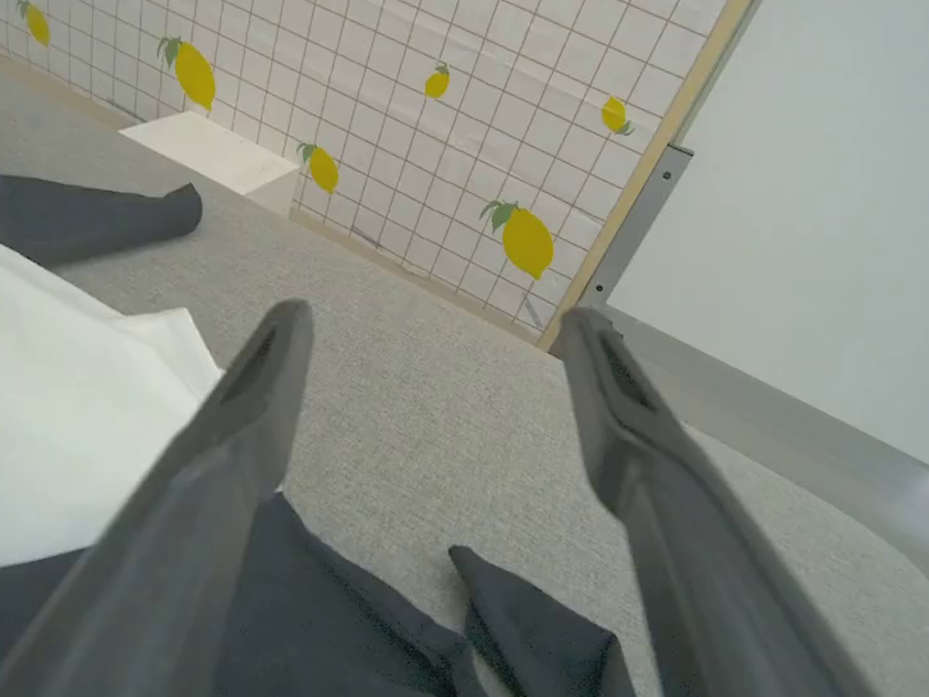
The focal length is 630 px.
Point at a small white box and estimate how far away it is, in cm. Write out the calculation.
Location: (184, 136)
Opposite edges: (153, 120), (294, 191)
Apparent size = sqrt((294 - 153)**2 + (191 - 120)**2) = 158 px
True size ~ 25.1 cm
Distance from the camera = focal length * true size / apparent size = 630 * 25.1 / 158 = 100.1 cm
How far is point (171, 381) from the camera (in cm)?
24.9
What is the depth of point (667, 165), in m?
0.979
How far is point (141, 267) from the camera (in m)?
0.357
